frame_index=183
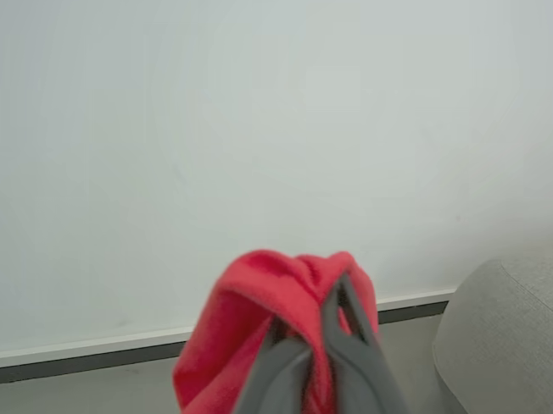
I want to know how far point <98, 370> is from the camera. ~76.8cm.
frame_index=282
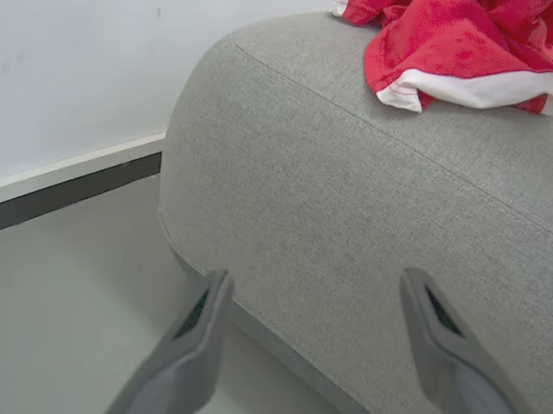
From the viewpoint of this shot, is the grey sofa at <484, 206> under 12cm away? No.
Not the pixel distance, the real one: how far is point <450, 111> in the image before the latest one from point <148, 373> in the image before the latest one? ~73.3cm.
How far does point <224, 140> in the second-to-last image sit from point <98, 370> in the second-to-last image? ~49.3cm.
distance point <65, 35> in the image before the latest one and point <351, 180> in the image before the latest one ~47.1cm.
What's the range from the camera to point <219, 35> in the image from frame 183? ~59.3cm.
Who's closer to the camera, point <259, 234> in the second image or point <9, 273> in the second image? Point <259, 234> in the second image.
